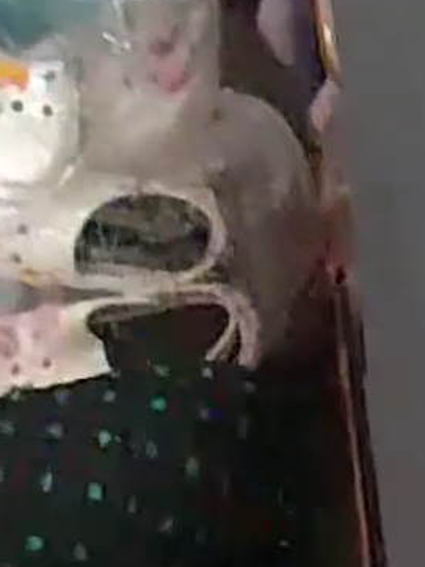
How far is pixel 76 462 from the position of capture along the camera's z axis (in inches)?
23.12

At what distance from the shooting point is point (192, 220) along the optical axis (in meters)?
0.834

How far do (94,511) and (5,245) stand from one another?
12.04 inches

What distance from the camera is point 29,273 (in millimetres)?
842

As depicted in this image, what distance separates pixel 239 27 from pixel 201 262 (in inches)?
10.34

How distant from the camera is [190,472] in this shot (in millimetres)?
591

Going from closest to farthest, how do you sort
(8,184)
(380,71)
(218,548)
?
1. (218,548)
2. (8,184)
3. (380,71)

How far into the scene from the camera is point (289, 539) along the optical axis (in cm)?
57.6

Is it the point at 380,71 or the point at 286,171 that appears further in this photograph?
the point at 380,71

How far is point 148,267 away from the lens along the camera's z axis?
839 millimetres

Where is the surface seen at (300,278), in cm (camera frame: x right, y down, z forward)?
(6.5, -0.4, 83.0)

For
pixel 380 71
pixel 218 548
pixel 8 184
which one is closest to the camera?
pixel 218 548

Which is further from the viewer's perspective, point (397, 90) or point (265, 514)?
point (397, 90)

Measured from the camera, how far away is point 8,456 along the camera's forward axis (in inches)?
23.10

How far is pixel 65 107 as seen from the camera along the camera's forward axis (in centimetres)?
77.6

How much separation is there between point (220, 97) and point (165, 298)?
0.156 m

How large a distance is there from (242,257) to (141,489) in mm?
284

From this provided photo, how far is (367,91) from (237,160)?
7.54 inches

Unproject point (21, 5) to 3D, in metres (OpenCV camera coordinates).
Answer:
(-0.113, -0.165, 0.653)

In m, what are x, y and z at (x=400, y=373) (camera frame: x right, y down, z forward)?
(0.137, 0.065, 0.831)

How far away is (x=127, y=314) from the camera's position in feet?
2.774

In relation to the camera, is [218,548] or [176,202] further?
[176,202]

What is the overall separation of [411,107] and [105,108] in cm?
29.4
